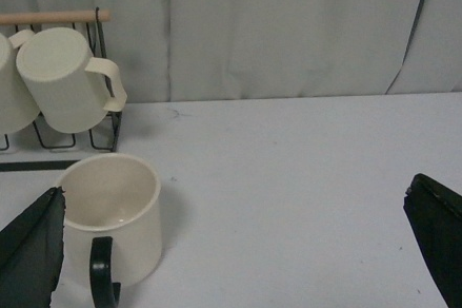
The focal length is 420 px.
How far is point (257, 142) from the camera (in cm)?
55.5
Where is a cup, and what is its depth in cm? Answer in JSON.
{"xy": [105, 251], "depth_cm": 30.1}
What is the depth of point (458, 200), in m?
0.085
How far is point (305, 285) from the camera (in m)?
0.373
